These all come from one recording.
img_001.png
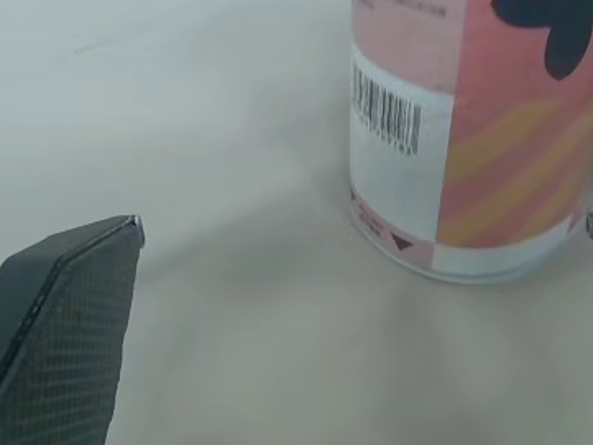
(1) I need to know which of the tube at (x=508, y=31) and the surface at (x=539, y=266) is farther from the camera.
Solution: surface at (x=539, y=266)
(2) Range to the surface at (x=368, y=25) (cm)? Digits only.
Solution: 13.9
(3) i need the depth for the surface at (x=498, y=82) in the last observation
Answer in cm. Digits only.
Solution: 12.9
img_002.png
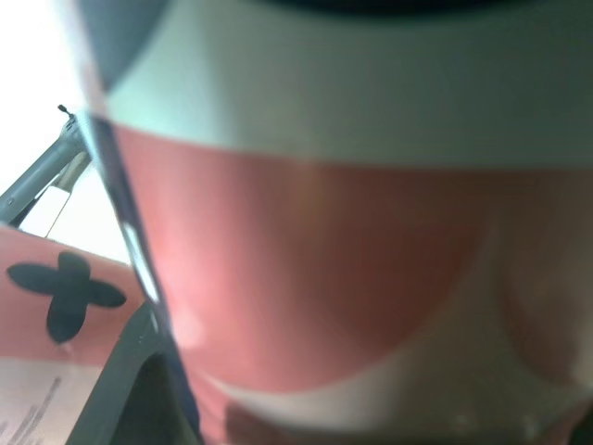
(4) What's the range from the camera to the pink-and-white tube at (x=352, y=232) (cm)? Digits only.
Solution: 5.1
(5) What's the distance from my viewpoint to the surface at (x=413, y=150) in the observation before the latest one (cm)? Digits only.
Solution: 14.6
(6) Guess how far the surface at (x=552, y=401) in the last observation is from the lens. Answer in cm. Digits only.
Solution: 6.9
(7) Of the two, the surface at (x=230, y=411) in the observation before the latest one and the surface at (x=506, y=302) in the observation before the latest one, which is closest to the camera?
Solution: surface at (x=230, y=411) in the observation before the latest one
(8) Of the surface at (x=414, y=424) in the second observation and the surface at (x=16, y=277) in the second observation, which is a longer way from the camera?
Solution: surface at (x=16, y=277) in the second observation
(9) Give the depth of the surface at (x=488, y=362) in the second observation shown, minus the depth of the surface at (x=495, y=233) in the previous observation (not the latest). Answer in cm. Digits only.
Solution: -9.2
